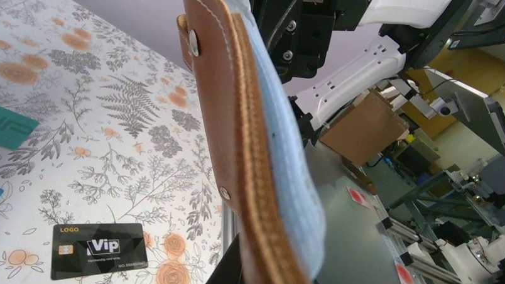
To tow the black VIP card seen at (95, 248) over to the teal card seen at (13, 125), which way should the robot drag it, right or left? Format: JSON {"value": "left"}
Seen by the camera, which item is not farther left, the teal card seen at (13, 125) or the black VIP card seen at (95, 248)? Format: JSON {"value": "the black VIP card"}
